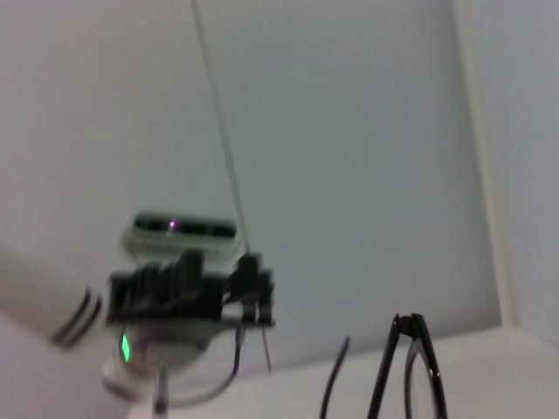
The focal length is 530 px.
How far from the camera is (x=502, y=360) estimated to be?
2.636 feet

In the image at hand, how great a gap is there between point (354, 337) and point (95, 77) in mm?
532

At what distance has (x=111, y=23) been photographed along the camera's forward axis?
70.6 centimetres

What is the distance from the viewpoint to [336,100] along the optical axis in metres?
0.776

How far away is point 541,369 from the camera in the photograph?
0.758m

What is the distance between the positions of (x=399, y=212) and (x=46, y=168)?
1.666 ft

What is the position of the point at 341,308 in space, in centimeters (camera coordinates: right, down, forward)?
(8.7, 15.1, 81.5)

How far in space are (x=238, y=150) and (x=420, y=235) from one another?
0.313 metres

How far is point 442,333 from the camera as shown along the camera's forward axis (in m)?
0.860

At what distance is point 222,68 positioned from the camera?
74.0 cm

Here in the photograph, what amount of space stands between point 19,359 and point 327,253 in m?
0.446

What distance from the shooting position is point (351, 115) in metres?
0.783

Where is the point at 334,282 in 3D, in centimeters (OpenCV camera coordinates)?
(7.4, 11.0, 80.8)

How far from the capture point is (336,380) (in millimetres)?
806

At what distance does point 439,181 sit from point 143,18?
49.0 centimetres

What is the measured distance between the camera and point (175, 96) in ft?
2.397

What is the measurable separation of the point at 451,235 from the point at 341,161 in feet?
0.706

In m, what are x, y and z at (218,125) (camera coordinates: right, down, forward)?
(-0.094, -0.121, 0.746)
